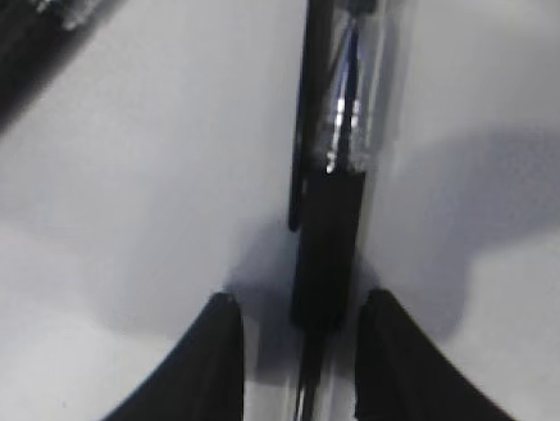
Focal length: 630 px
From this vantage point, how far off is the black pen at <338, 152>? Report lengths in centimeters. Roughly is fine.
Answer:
Approximately 11 cm.
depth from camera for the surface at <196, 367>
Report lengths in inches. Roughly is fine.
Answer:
Approximately 4 in.
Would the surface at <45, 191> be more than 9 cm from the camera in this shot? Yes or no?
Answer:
Yes.
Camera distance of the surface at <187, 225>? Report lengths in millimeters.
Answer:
Approximately 119 mm.
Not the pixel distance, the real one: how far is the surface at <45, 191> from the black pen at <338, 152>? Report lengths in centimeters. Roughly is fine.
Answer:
Approximately 6 cm.
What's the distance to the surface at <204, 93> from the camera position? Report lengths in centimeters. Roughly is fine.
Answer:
Approximately 11 cm.
